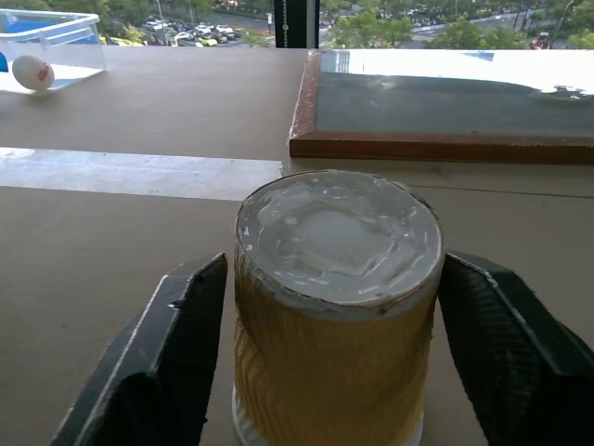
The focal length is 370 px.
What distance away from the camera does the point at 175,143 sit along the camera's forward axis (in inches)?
12.32

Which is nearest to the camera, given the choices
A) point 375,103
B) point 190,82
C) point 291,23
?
point 375,103

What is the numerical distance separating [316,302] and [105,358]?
0.038 metres

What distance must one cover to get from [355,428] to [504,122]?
0.291m

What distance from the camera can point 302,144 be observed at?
28.5 centimetres

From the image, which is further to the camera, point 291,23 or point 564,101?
point 291,23

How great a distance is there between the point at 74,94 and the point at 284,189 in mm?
447

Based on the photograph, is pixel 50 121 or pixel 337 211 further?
pixel 50 121

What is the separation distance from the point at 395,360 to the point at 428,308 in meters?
0.014

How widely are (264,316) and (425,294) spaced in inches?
1.39

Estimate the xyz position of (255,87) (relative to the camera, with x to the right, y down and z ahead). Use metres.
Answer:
(-0.041, -0.164, 0.440)

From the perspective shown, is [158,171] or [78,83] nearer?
[158,171]

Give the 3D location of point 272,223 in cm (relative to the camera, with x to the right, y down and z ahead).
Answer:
(-0.5, 0.0, 9.4)

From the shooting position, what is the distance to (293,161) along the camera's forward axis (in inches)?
11.25

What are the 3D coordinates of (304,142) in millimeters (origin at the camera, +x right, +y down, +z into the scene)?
(11, -63, 284)

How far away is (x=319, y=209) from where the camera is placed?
100 mm

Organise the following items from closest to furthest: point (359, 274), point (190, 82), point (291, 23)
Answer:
point (359, 274)
point (190, 82)
point (291, 23)

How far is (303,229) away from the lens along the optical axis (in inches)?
3.67

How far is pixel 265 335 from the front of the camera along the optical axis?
82 mm

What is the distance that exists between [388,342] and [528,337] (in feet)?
0.084

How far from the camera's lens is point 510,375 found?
0.066m

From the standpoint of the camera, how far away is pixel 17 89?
0.446 metres

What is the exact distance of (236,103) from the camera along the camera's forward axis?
1.298 feet
